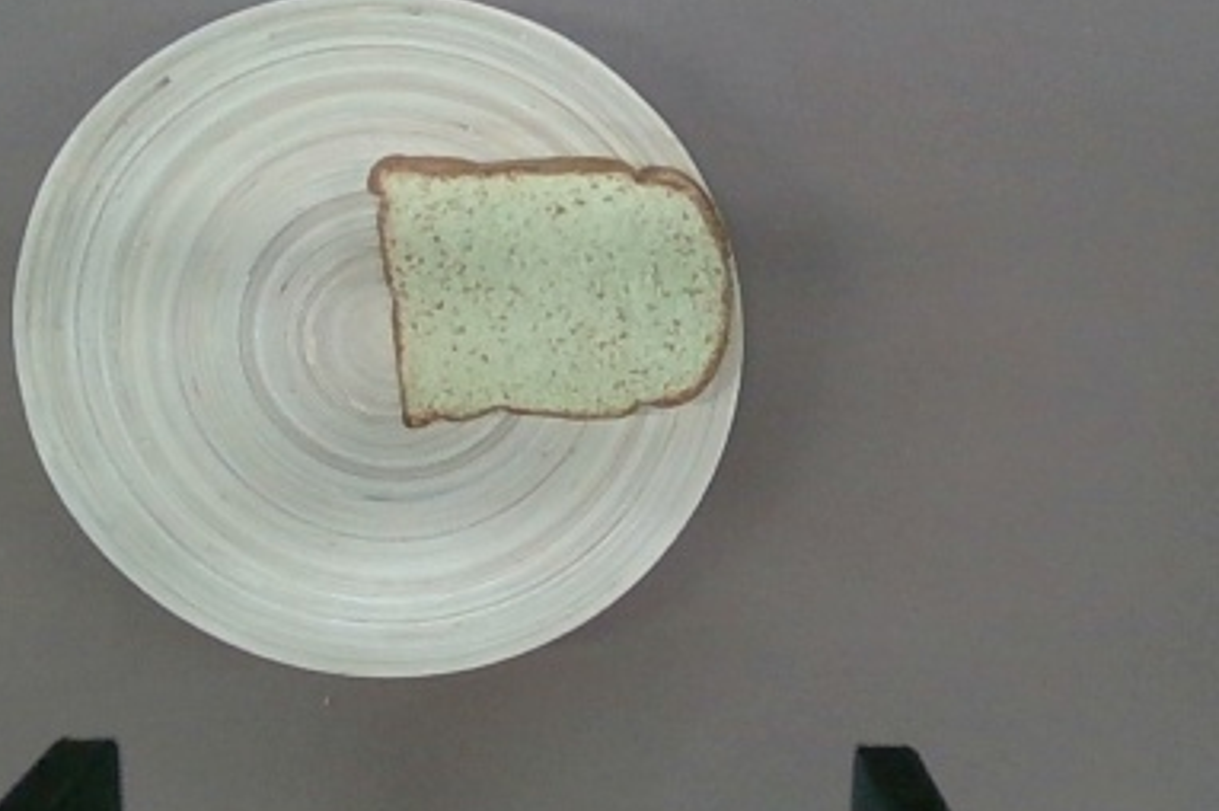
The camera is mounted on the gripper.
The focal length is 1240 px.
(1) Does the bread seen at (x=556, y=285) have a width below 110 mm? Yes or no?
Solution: no
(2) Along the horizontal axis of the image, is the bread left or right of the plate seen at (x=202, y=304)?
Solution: right
